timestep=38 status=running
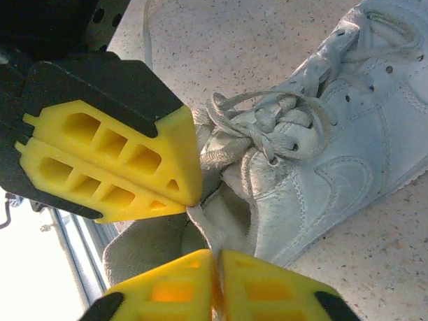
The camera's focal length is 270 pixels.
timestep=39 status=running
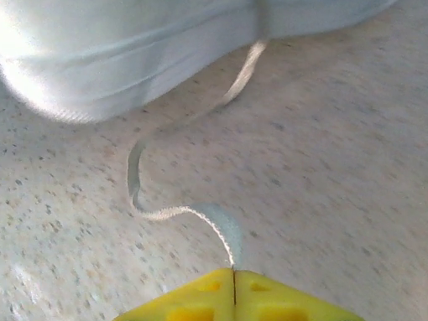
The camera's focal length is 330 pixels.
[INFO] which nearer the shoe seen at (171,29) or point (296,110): the shoe seen at (171,29)
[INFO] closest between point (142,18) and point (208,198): point (142,18)
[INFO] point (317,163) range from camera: 0.22 m
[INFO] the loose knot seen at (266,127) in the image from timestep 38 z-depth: 0.12 m
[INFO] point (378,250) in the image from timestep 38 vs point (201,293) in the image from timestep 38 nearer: point (201,293) in the image from timestep 38
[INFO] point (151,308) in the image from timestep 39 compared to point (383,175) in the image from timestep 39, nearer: point (151,308) in the image from timestep 39
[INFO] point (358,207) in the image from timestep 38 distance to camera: 0.15 m
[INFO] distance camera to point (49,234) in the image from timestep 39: 0.21 m
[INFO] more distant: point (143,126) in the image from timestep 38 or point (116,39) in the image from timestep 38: point (116,39) in the image from timestep 38
